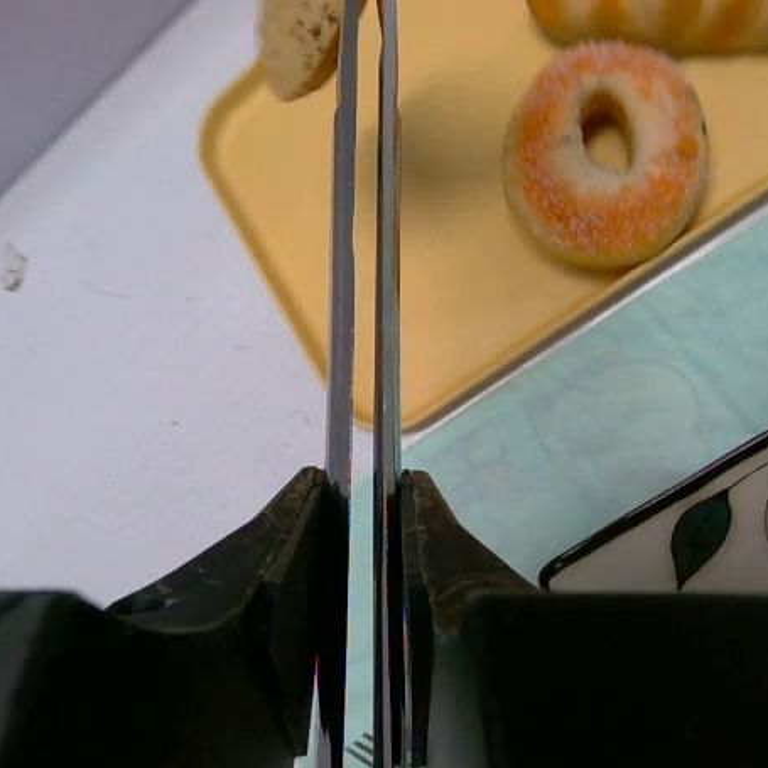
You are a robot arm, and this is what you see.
(1) A hand reaching in from which edge of the photo is less likely to knock the doughnut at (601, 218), left or right?
A: right
B: left
Solution: B
(2) On a centred gripper, which side is a bumper pad against the doughnut least needed, left or right?
A: right
B: left
Solution: B
